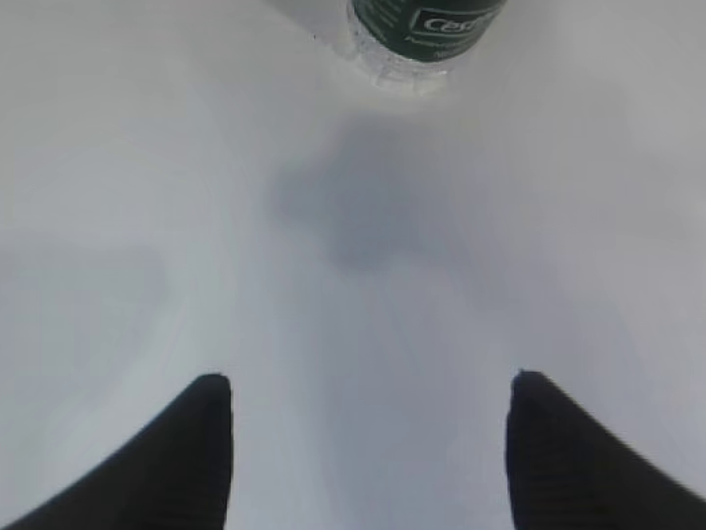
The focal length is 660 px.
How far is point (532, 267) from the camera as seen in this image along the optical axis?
0.259 m

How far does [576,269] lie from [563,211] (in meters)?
0.024

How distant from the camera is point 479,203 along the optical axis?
258 millimetres

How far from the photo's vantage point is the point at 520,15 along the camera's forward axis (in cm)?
26.7

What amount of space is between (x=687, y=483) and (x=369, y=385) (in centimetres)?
13.3

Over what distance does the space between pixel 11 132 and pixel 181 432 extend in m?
0.180

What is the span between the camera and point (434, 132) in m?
0.257

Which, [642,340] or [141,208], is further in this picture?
[642,340]

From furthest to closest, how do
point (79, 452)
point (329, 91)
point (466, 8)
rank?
point (329, 91) > point (79, 452) > point (466, 8)

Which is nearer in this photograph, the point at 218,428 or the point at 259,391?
the point at 218,428

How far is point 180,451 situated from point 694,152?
25.8 cm

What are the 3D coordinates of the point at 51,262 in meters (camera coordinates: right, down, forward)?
(-0.104, -0.001, 0.230)

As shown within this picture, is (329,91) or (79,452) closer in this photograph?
(79,452)

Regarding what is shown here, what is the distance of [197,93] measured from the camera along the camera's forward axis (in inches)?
9.57

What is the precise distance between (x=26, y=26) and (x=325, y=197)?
122 millimetres

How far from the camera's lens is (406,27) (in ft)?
0.690

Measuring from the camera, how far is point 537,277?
0.260 meters

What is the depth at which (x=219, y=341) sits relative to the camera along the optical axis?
238mm

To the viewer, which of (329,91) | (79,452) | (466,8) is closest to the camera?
(466,8)

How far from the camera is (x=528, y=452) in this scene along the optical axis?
107mm

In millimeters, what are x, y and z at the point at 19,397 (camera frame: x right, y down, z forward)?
(-112, 44, 226)

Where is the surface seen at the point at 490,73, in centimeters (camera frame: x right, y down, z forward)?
(5.5, -7.7, 26.3)

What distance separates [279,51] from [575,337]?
15.9 cm
